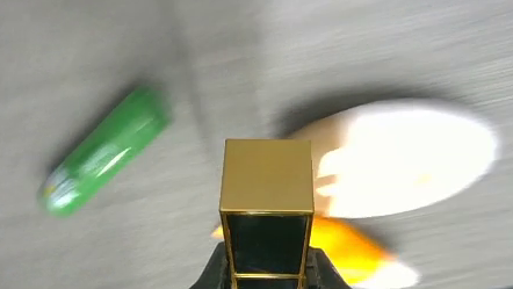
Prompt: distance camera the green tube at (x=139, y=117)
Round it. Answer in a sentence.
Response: It's roughly 7 inches from the lens.

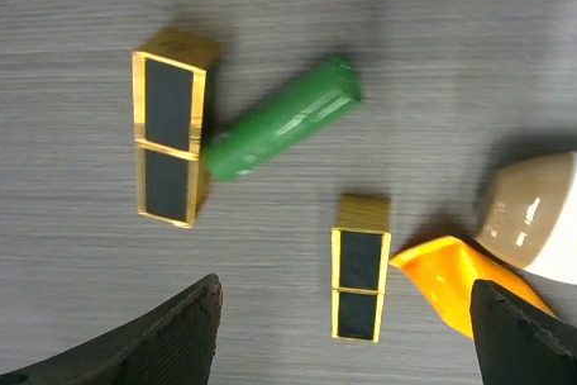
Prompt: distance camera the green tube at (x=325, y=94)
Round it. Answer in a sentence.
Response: It's roughly 7 inches from the lens.

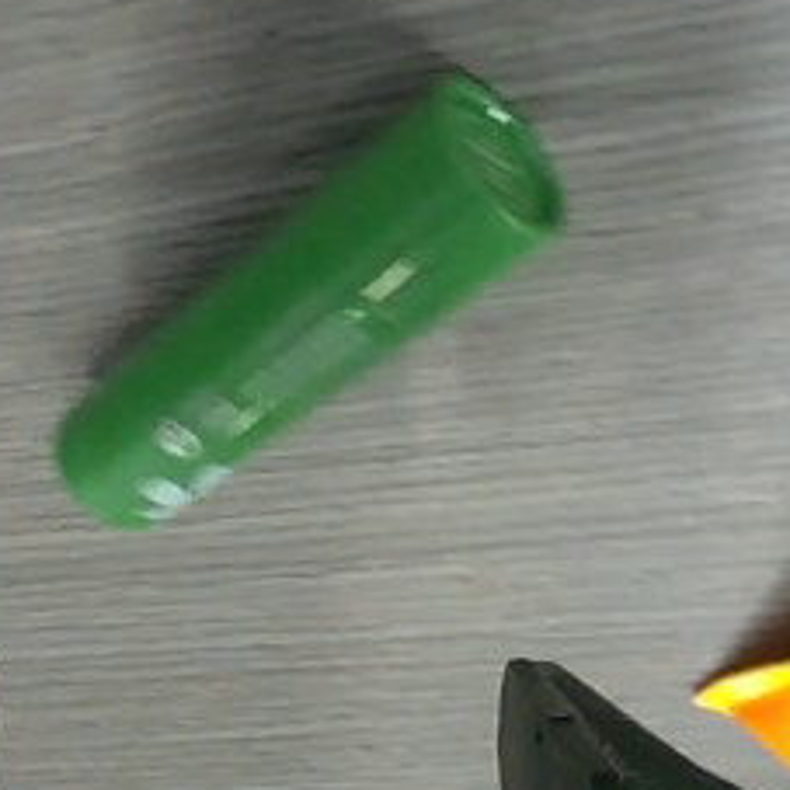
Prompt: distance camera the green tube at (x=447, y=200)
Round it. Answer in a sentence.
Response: It's roughly 5 inches from the lens.

